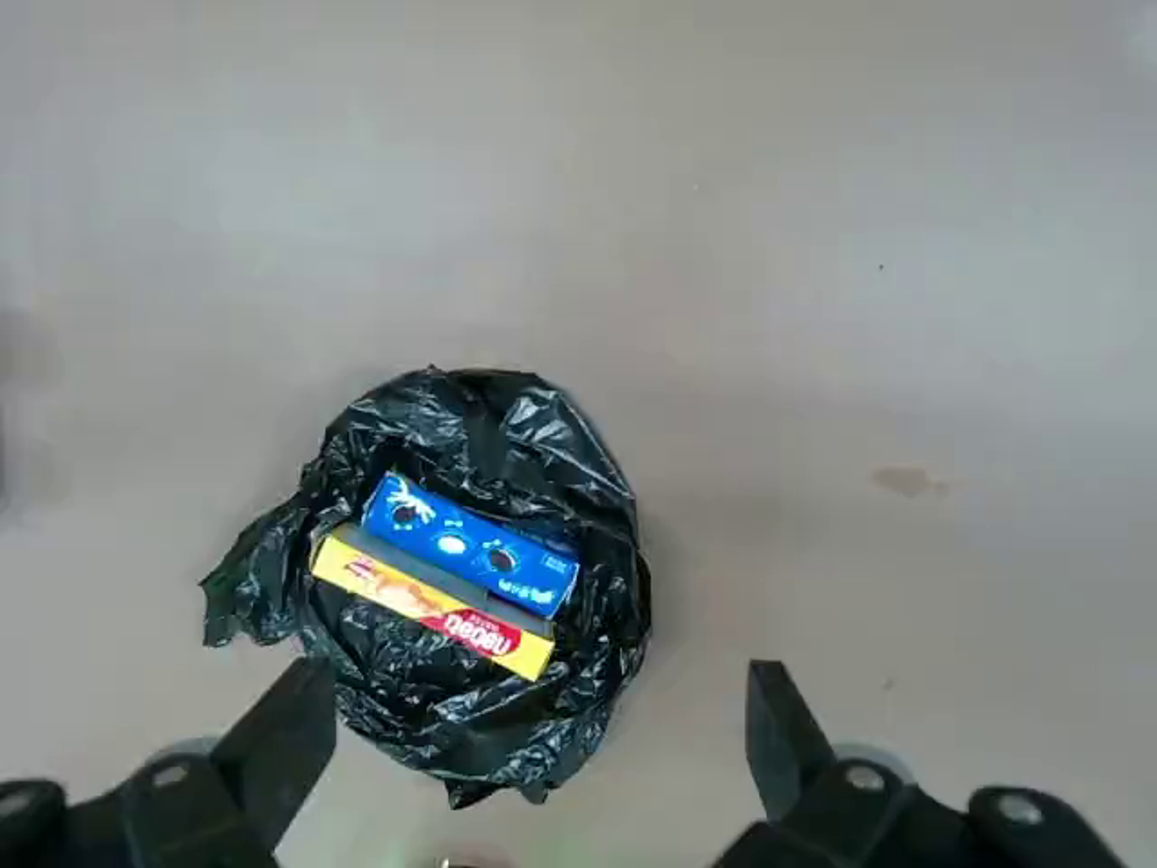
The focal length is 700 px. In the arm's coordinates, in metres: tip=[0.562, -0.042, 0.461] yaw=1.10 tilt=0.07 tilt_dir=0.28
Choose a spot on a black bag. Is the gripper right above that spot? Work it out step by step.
Black bag: pixel (496, 442)
Where the gripper would land: (556, 413)
Offset right in the picture ≈ -0.043 m
Offset up in the picture ≈ -0.012 m
Picture right, in the arm's axes = (cos(yaw), sin(yaw)) = (cos(1.10), sin(1.10)) = (0.454, 0.891)
Picture up, in the arm's axes = (-sin(yaw), cos(yaw)) = (-0.891, 0.454)
Move = offset right × picture right + offset up × picture up = -0.043 × (0.454, 0.891) + (-0.012) × (-0.891, 0.454) = (-0.009, -0.044) m
New position = tip + move = (0.562, -0.042) + (-0.009, -0.044) = (0.553, -0.086) m
Distance to move = √((-0.009)² + (-0.044)²) = 0.045 m
Lined up (within 0.02 m)? 0.045 ≥ 0.02, so no
